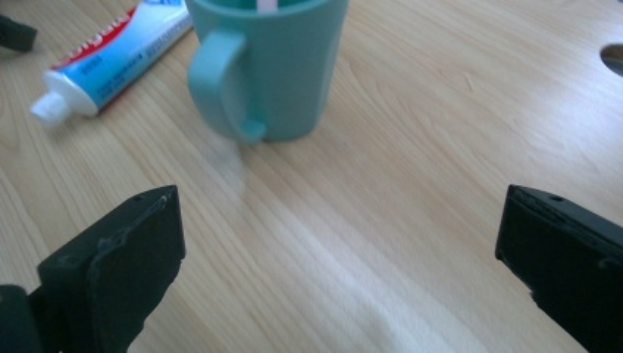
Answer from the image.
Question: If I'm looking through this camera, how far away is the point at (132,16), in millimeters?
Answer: 248 mm

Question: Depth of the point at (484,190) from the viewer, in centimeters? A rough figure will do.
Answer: 21 cm

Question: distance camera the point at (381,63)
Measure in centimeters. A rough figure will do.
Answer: 27 cm

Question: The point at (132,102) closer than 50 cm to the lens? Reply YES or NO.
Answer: YES

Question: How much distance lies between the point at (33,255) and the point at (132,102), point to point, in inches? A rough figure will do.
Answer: 5 in

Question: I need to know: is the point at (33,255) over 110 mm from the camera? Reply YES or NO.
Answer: YES

